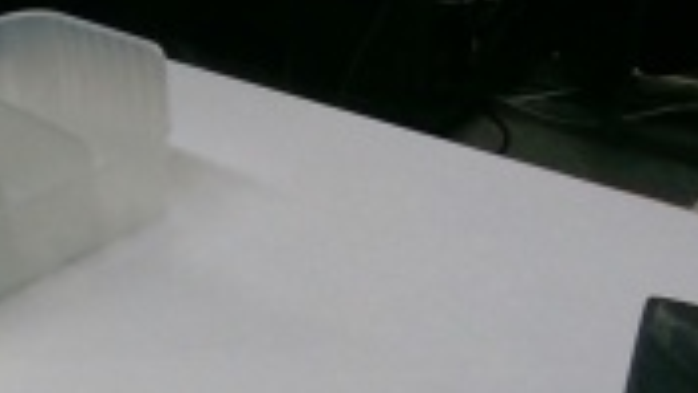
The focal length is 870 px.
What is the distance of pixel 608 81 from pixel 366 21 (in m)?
0.699

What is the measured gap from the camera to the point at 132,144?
0.453 meters

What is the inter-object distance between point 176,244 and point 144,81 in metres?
0.095

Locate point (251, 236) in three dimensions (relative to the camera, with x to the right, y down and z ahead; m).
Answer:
(-0.055, 0.022, 0.479)

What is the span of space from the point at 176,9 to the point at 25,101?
1.357 meters

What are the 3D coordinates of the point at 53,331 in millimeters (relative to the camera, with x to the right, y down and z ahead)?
(-143, 65, 400)

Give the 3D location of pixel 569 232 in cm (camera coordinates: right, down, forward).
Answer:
(11.5, 2.1, 49.3)

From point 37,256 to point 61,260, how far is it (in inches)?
0.74

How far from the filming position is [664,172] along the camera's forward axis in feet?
6.261

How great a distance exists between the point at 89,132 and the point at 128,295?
145mm

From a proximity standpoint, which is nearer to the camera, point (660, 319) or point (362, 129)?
point (660, 319)

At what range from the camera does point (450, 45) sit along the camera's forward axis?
1985 millimetres

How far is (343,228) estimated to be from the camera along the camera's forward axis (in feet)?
1.608

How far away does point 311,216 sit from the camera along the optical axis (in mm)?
500

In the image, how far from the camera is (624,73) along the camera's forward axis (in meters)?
2.063

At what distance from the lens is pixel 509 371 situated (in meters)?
0.389

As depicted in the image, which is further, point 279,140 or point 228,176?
point 279,140

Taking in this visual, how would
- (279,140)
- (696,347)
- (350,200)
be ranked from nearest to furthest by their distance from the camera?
(696,347) < (350,200) < (279,140)

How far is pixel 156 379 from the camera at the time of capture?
1.225 feet

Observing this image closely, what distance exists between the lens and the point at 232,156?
1.841 ft

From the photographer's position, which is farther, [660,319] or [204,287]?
[204,287]

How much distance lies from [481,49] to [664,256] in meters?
1.617

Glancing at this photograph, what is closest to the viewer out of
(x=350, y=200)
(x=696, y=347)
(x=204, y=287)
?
(x=696, y=347)
